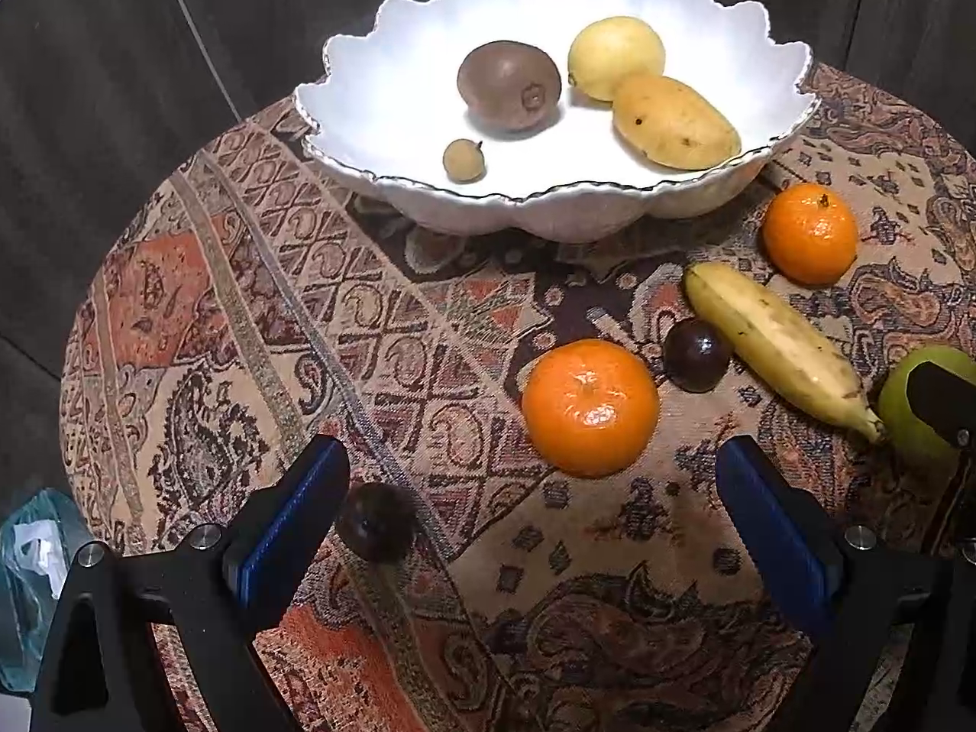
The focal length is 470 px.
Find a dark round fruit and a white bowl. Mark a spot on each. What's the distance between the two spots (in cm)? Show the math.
Dark round fruit: pixel (696, 353), depth ≈ 16.4 cm
White bowl: pixel (386, 108), depth ≈ 26.8 cm
Gap in the image plane ≈ 20.8 cm
Depth gap = 26.8 − 16.4 = 10.4 cm
Total distance = √(gap in the image plane² + depth gap²) = √(20.8² + 10.4²) = 23.3 cm
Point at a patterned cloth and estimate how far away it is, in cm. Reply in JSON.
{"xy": [560, 629], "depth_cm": 12.9}
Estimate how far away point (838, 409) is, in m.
0.141
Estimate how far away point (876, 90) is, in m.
0.263
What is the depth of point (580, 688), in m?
0.116
